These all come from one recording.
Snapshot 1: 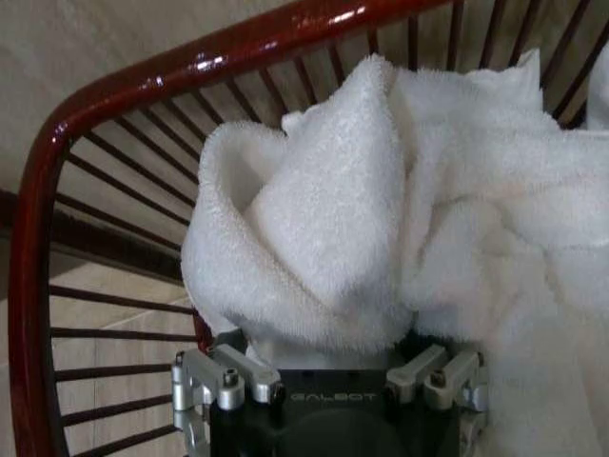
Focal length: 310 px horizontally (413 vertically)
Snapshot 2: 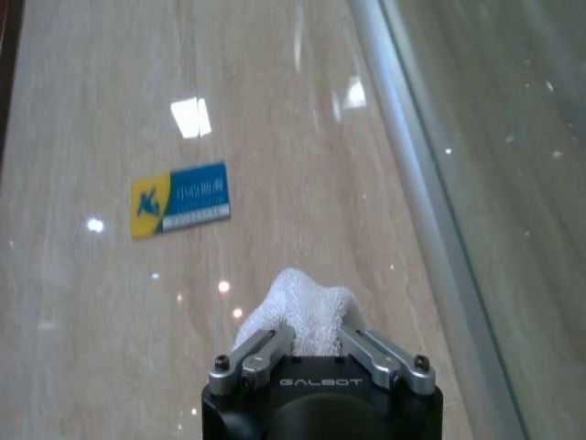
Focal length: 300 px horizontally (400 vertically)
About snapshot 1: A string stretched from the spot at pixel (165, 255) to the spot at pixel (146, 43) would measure 241 mm.
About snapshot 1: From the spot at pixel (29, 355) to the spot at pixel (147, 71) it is 132 mm.
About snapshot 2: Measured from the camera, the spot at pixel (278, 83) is 464 mm away.
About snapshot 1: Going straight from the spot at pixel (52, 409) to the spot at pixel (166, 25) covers 175 mm.
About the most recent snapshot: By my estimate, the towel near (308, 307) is 187 mm from the camera.
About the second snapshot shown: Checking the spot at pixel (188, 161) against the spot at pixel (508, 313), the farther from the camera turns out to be the spot at pixel (188, 161).
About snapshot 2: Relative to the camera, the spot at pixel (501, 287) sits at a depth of 373 mm.
